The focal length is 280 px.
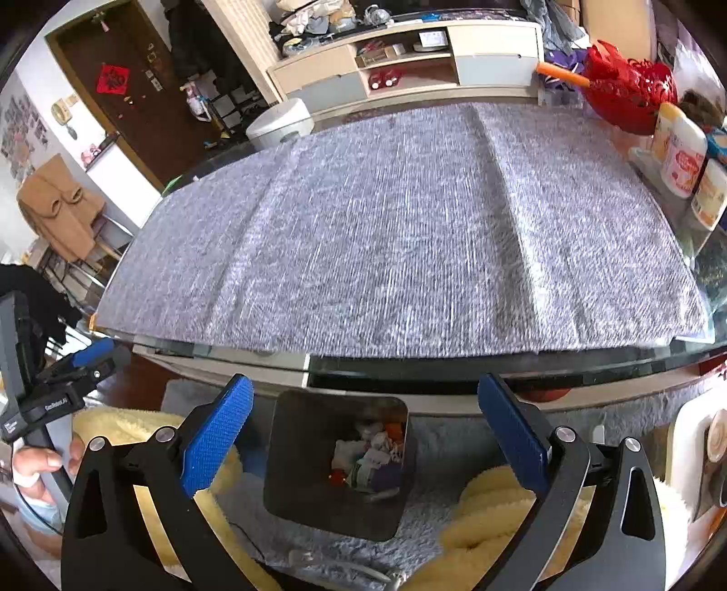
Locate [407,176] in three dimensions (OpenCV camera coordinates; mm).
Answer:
(50, -138, 291)

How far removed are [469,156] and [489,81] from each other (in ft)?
4.27

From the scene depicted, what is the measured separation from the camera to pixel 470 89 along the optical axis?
1075 mm

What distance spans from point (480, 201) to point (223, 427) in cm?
26.6

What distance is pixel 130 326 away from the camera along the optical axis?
346mm

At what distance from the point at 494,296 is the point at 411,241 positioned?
0.292ft

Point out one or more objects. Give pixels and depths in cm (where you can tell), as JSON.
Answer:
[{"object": "red basket", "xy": [627, 91]}, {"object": "grey rug", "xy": [455, 446], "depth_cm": 46.2}, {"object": "dark square trash bin", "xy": [300, 459], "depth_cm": 39.4}]

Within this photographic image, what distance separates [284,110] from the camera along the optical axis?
44.12 inches

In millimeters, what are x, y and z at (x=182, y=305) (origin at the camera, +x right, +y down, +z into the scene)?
(-234, 8, 310)

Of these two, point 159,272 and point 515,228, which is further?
point 159,272

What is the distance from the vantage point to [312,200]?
1.059 feet

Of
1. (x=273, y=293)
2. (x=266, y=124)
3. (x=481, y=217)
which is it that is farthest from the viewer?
(x=266, y=124)

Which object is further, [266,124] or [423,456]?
[266,124]

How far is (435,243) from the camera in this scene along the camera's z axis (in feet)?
0.76

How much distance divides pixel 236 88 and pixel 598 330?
231.7cm

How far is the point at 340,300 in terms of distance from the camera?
234mm

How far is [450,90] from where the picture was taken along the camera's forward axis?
1.11m

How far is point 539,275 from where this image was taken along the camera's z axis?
183mm
